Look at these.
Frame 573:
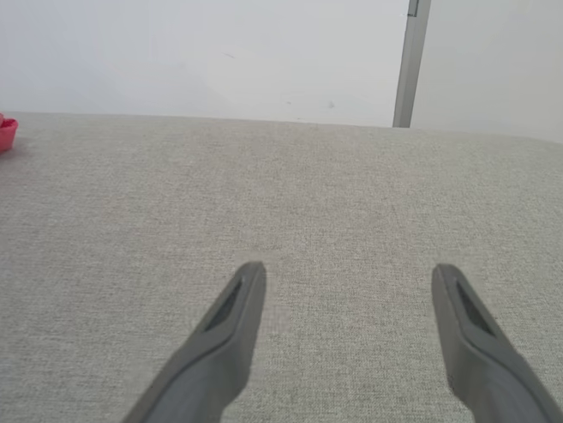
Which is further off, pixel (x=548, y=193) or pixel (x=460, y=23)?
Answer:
Pixel (x=460, y=23).
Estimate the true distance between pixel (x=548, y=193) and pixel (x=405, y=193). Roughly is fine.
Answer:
14 cm.
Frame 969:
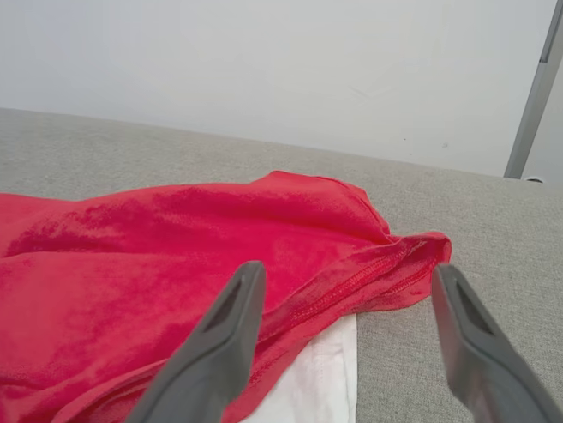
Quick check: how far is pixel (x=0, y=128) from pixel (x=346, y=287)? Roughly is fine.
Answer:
46 cm.
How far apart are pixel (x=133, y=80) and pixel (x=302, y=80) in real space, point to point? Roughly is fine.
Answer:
30 cm.
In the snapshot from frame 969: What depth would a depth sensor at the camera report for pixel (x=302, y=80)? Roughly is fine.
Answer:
66 cm.
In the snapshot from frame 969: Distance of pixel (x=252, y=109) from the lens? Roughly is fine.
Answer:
72 cm.
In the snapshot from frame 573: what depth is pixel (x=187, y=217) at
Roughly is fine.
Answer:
30 cm.
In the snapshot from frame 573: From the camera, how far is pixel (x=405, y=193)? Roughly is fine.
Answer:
33 cm.
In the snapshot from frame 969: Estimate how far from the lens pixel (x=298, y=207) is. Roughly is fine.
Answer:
29 cm.
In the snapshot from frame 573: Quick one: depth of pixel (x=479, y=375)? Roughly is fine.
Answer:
7 cm.
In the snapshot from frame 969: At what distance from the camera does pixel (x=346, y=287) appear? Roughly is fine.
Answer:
24 cm.
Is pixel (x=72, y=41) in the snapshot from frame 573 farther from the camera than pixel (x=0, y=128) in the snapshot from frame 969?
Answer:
Yes.
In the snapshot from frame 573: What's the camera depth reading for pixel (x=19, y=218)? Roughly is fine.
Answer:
30 cm.
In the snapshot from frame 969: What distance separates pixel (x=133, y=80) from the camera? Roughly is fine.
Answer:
76 cm.
